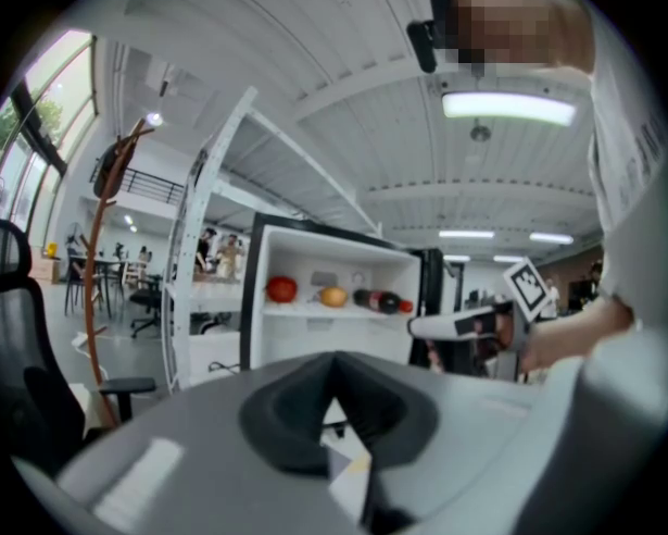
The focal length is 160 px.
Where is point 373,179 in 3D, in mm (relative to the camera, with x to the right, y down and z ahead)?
(654, -1466, 2522)

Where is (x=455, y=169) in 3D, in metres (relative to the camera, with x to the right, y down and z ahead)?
(1.722, -1.401, 1.814)

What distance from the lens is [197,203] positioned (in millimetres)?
425

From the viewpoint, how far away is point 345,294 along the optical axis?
0.439 meters

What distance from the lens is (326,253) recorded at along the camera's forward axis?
43.2cm

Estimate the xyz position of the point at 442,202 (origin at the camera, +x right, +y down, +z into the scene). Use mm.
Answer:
(2075, -1244, 2697)

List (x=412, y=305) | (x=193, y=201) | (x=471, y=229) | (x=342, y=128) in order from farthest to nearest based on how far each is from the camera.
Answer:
(x=471, y=229), (x=342, y=128), (x=193, y=201), (x=412, y=305)

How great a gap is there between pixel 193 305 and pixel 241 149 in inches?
35.09

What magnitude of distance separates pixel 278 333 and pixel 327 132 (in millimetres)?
2180

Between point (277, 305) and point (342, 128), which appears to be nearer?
point (277, 305)

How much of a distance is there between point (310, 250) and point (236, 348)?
85.4 centimetres

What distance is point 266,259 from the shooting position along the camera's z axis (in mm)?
303

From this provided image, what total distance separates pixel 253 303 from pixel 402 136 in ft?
7.372

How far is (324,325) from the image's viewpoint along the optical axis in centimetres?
51.3

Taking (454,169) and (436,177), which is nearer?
(454,169)

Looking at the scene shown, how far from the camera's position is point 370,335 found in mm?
529

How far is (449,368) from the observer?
0.591ft

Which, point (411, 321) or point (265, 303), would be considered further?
point (265, 303)

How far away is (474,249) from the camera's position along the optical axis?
460.7 cm

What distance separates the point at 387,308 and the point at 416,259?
5.81 inches

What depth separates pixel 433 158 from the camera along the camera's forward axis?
1744 millimetres

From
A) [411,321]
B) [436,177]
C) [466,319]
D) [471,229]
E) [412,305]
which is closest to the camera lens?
[466,319]

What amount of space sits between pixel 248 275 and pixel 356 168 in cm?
258.4
